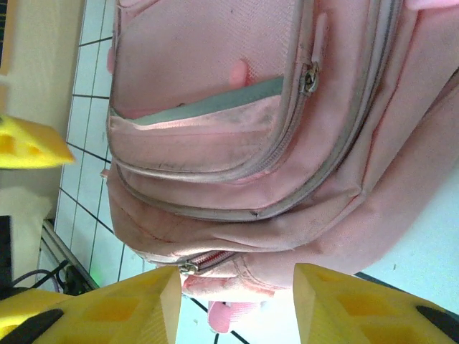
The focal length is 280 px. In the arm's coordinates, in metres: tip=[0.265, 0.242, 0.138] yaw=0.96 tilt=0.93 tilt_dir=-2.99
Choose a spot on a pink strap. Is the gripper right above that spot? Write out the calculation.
Pink strap: at (224, 315)
Spot straight below the gripper: (343, 253)
Offset right in the image ≈ -0.114 m
Offset up in the image ≈ -0.060 m
Image right, in the arm's axes = (cos(yaw), sin(yaw)) = (cos(0.96), sin(0.96)) = (0.574, 0.819)
Image up, in the arm's axes = (-sin(yaw), cos(yaw)) = (-0.819, 0.574)
Move = offset right × image right + offset up × image up = -0.114 × (0.574, 0.819) + (-0.060) × (-0.819, 0.574) = (-0.016, -0.128) m
New position = tip + move = (0.265, 0.242) + (-0.016, -0.128) = (0.249, 0.114) m
Length of the move = √((-0.016)² + (-0.128)²) = 0.129 m
Lined up (within 0.02 m)? 0.129 ≥ 0.02, so no
